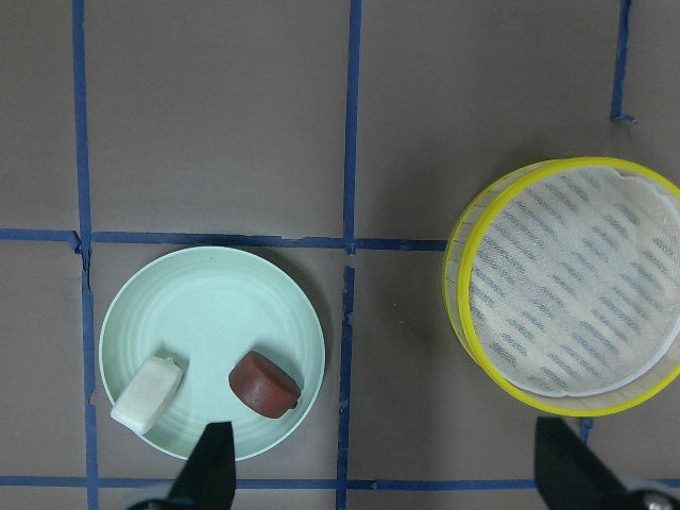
Prompt: is the spot at (420, 30) closer than 20cm to the camera
Response: no

Prompt: Is the spot at (612, 256) more than 70cm from where the picture was taken?
Response: no

Prompt: What's the z-distance of the spot at (151, 489) from the camera? Report lengths in cm. A rough figure will do.
Response: 49

Prompt: Let me know whether the spot at (357, 330) is farther from the camera than 110cm.
Response: no

Prompt: What depth does the camera see the spot at (446, 74) at? Report lengths in cm. A rough figure will do.
Response: 45

Prompt: Guess how far the spot at (463, 424) is from the lens. Report lengths in cm. A rough figure will do.
Response: 49

Prompt: How far is it from the spot at (612, 256) over to the spot at (83, 152)? Report lengths in cm. A rough figure will do.
Response: 49

Prompt: Can you tell if the spot at (83, 152) is more than 35cm away from the camera?
Response: yes

